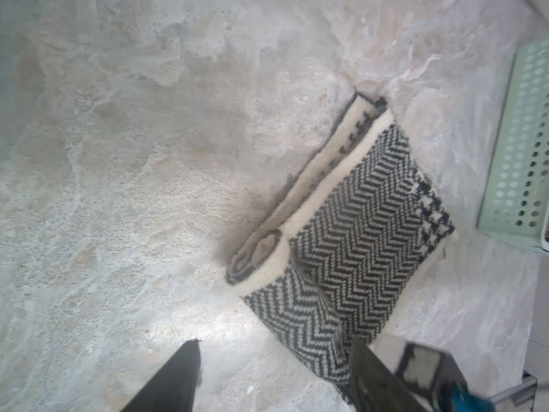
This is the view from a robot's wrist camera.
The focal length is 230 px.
depth at pixel column 106, row 204: 18 cm.
pixel column 187, row 67 range from camera: 20 cm.
more remote of pixel column 267, row 282 and pixel column 381, row 271: Pixel column 381, row 271.
farther one between pixel column 8, row 131 and pixel column 479, row 304: Pixel column 479, row 304.
distance from camera to pixel column 278, row 258: 19 cm.
distance between pixel column 278, row 258 and pixel column 267, row 282: 2 cm.
d(pixel column 106, row 204, pixel column 187, row 67): 12 cm.
